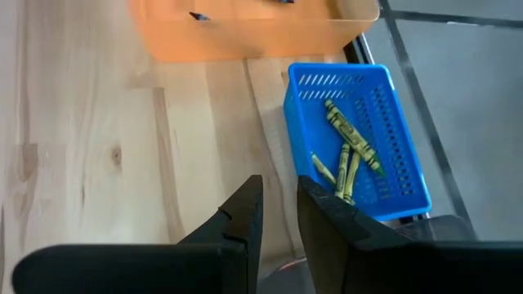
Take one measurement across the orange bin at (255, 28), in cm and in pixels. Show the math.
Physical span ~ 23.1 cm
Opposite edges: (139, 31), (363, 31)
Span in pixels = 363 - 139 = 224 px
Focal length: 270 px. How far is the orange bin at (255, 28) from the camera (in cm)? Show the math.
Distance from the camera = focal length * physical span / span in pixels = 270 * 23.1 / 224 = 27.8 cm
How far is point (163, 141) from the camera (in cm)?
25.4
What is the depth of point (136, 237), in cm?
22.4
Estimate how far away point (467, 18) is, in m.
1.879
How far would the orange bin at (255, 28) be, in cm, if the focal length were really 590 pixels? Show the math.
Distance from the camera = focal length * physical span / span in pixels = 590 * 23.1 / 224 = 60.8 cm
